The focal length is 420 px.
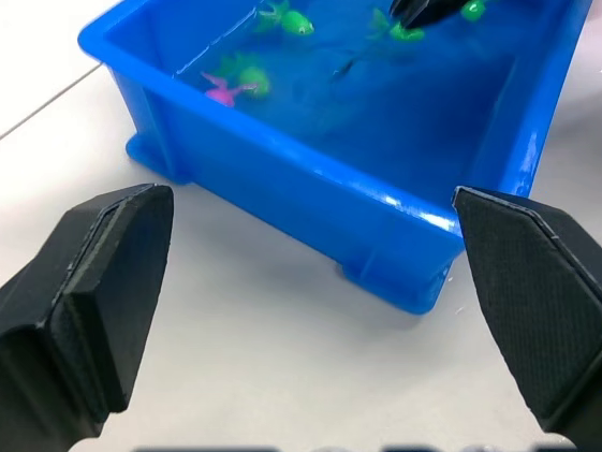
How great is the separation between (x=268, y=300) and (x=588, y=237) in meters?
0.151

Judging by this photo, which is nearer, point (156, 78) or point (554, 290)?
point (554, 290)

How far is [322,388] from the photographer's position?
18.2 centimetres

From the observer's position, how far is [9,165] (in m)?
0.240

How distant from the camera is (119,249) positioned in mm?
65

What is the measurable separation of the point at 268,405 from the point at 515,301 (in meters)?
0.129

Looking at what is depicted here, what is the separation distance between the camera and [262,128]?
161 mm

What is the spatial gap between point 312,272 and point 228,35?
156mm

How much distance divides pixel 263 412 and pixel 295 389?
0.017m

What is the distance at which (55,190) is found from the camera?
231 millimetres

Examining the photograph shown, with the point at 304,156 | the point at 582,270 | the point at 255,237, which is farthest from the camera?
the point at 255,237

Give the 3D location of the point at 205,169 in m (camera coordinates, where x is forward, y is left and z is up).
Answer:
(0.212, 0.049, 0.029)

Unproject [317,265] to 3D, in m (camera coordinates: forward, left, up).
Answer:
(0.213, -0.008, -0.020)

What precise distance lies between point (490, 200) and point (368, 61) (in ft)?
0.681

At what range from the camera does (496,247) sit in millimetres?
83

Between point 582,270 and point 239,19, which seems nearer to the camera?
point 582,270

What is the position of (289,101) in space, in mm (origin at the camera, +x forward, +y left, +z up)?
(248, 7, 74)

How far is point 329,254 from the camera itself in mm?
214

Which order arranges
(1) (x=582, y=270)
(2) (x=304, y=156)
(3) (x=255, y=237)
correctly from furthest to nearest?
1. (3) (x=255, y=237)
2. (2) (x=304, y=156)
3. (1) (x=582, y=270)

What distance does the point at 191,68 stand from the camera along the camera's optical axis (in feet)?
0.805

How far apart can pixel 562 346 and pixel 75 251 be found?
75 mm

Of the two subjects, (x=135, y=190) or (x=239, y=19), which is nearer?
(x=135, y=190)

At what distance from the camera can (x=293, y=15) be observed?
0.274 m
